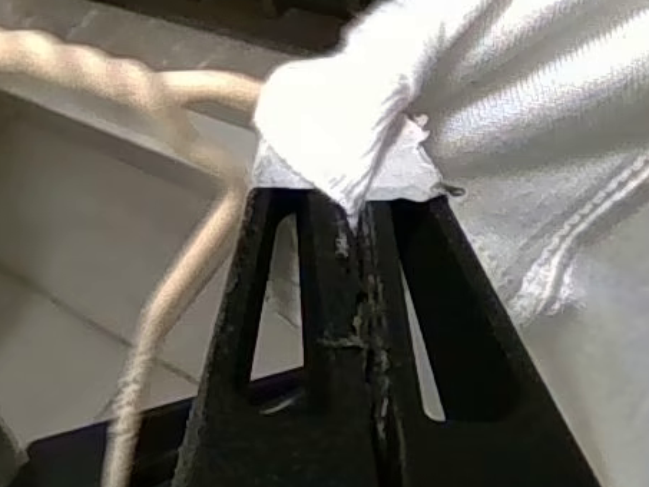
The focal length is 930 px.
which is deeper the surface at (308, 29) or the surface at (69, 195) The surface at (69, 195).
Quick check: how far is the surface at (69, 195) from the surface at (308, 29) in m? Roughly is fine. 0.6 meters.
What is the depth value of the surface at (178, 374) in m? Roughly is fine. 1.2 meters.
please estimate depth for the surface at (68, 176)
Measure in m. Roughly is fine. 1.5 meters.
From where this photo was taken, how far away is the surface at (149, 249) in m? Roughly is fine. 1.3 meters.
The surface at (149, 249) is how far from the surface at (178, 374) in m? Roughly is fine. 0.2 meters.
